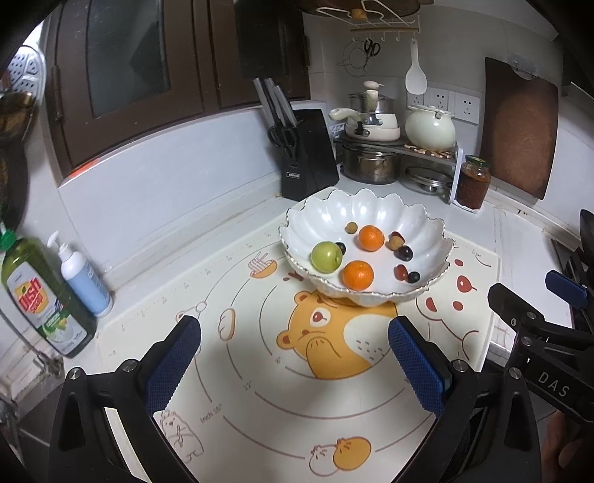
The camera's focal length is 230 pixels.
(1) In a camera coordinate system whose z axis points into the scene, would the green apple sit at a lower z than the black knife block at (309, 156)?
Solution: yes
(2) Suppose a depth sensor read the green apple as exactly as far away as the black knife block at (309, 156), and the reading for the black knife block at (309, 156) was accurate. Was the reading for the green apple too low or too high?
Solution: too high
